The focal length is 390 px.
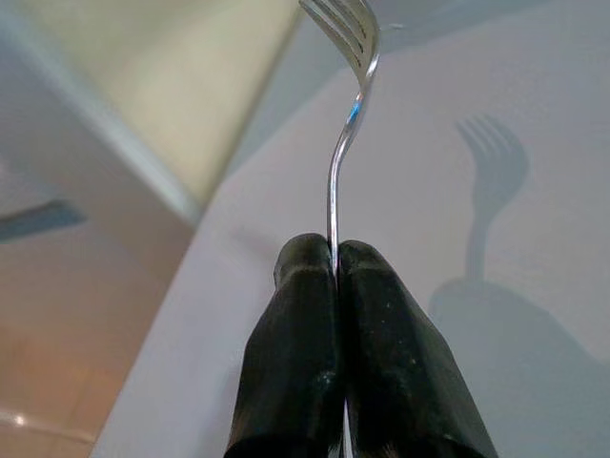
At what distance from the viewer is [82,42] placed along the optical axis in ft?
0.715

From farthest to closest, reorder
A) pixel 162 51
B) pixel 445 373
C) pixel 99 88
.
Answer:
pixel 162 51
pixel 99 88
pixel 445 373

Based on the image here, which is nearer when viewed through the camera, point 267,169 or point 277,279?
point 277,279

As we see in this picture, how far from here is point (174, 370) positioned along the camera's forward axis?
19.0 cm

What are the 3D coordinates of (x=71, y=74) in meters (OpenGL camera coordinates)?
(-0.127, 0.081, -0.210)

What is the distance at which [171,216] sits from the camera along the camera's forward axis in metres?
0.271

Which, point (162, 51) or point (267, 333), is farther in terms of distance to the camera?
point (162, 51)

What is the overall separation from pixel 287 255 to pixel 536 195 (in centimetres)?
12.0

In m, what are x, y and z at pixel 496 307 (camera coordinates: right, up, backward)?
(0.067, -0.029, -0.135)

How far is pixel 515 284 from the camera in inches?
5.38

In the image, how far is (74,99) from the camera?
0.211 metres

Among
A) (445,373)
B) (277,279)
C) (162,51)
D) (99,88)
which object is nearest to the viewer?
(445,373)

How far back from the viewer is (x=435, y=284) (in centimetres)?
15.1

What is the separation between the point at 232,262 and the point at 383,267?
15.7cm

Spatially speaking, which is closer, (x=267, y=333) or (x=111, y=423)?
(x=267, y=333)

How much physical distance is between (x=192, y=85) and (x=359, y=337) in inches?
10.95

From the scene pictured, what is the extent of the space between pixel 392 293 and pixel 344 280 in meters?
0.012

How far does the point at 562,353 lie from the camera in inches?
4.64

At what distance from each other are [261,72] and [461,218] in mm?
287

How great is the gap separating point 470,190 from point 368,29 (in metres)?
0.095

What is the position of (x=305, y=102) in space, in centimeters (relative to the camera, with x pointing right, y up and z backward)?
(0.0, 10.0, -31.8)

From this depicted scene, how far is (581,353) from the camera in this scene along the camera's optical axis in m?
0.116

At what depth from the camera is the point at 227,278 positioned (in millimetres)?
217
